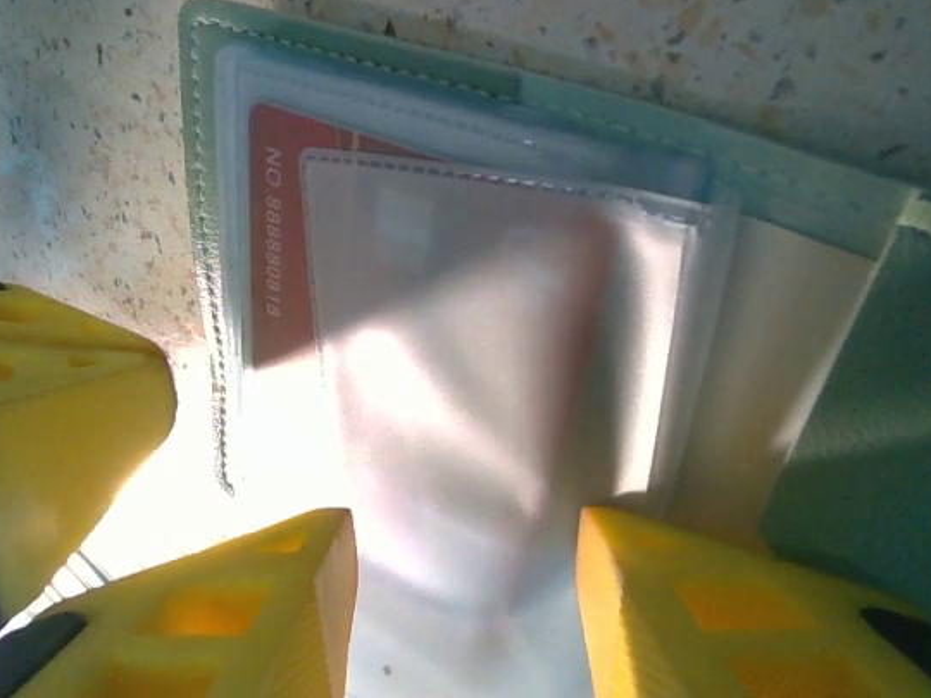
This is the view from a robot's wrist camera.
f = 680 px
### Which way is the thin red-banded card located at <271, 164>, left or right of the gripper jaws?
left

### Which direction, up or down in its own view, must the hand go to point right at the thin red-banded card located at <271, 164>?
up

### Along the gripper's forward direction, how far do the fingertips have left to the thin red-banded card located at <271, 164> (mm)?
28 millimeters

